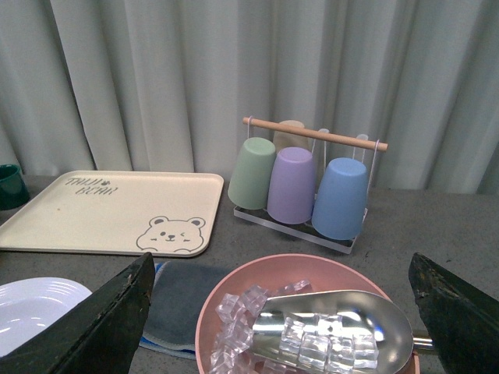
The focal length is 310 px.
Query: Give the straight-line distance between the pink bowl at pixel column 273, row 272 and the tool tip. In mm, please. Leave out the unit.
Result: 283
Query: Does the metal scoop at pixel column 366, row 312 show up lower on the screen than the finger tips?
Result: Yes
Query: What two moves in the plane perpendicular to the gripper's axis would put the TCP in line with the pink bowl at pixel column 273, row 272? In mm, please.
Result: 19 right, 202 down
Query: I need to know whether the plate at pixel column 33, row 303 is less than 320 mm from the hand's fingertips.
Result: No
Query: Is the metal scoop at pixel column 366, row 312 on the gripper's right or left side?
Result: right
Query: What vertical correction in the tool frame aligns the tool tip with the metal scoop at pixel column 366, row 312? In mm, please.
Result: 181 down
